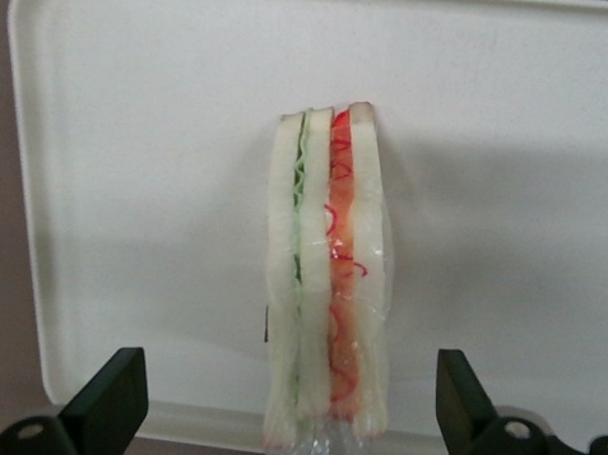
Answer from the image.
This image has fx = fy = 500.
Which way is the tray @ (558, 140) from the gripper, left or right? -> Right
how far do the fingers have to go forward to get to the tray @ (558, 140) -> 3.5 inches
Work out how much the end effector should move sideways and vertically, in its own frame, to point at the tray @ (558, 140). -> Right: 4.9 inches and up: 2.6 inches
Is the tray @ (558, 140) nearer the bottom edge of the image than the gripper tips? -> No
